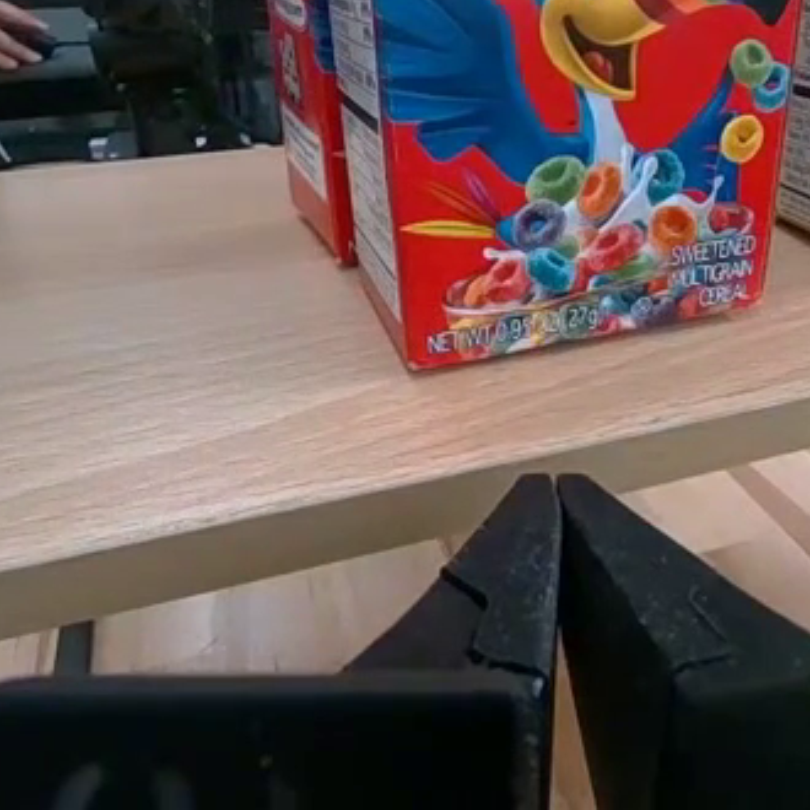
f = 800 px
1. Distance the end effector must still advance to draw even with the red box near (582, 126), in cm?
Around 3.8 cm
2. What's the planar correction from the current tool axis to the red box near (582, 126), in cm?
Right: 0.5 cm / up: 4.7 cm
